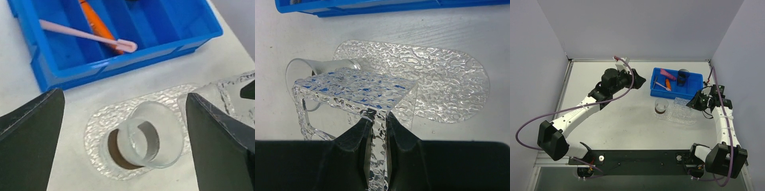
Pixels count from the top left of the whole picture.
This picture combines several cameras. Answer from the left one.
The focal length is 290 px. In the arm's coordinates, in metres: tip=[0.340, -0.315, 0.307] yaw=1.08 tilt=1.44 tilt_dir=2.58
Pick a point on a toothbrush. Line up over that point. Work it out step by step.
Toothbrush: at (87, 35)
Where the gripper would land: (22, 179)
Error right in the picture ≈ 0.042 m
Error up in the picture ≈ 0.196 m
Picture right, in the arm's axes = (cos(yaw), sin(yaw)) = (cos(1.08), sin(1.08)) = (0.471, 0.882)
Picture up, in the arm's axes = (-sin(yaw), cos(yaw)) = (-0.882, 0.471)
Move = error right × picture right + error up × picture up = 0.042 × (0.471, 0.882) + 0.196 × (-0.882, 0.471) = (-0.153, 0.129) m
Goal = tip + move = (0.340, -0.315) + (-0.153, 0.129) = (0.187, -0.186) m
Length of the move = √((-0.153)² + 0.129²) = 0.200 m
Lined up to begin with (within 0.02 m)? 0.200 ≥ 0.02, so no
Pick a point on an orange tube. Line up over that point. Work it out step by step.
Orange tube: at (96, 17)
Where the gripper would land: (22, 179)
Error right in the picture ≈ 0.061 m
Error up in the picture ≈ 0.255 m
Picture right, in the arm's axes = (cos(yaw), sin(yaw)) = (cos(1.08), sin(1.08)) = (0.471, 0.882)
Picture up, in the arm's axes = (-sin(yaw), cos(yaw)) = (-0.882, 0.471)
Move = error right × picture right + error up × picture up = 0.061 × (0.471, 0.882) + 0.255 × (-0.882, 0.471) = (-0.196, 0.174) m
Goal = tip + move = (0.340, -0.315) + (-0.196, 0.174) = (0.144, -0.141) m
Length of the move = √((-0.196)² + 0.174²) = 0.262 m
Lined up to begin with (within 0.02 m)? 0.262 ≥ 0.02, so no
